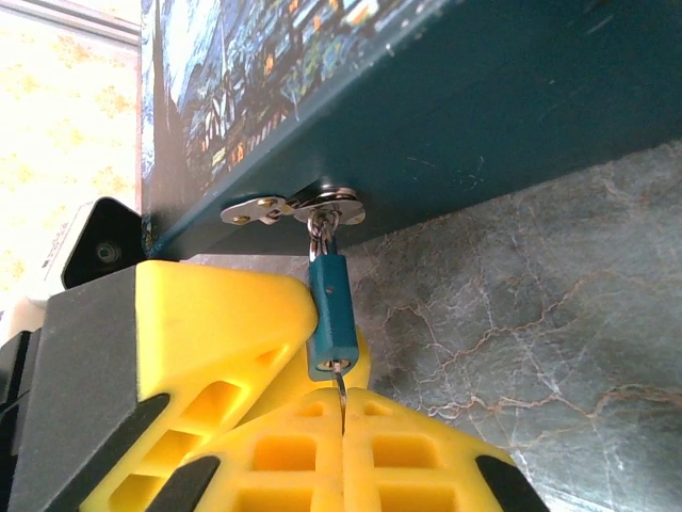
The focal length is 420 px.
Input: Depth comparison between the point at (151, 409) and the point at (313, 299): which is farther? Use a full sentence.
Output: Comparing how far the point at (151, 409) and the point at (313, 299) are from the camera, the farther is the point at (313, 299).
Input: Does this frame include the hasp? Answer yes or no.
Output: yes
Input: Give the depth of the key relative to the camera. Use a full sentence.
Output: In camera coordinates, the key has a depth of 3.4 inches.
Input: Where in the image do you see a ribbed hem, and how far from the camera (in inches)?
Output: I'd need a view that shows the ribbed hem, and this one doesn't.
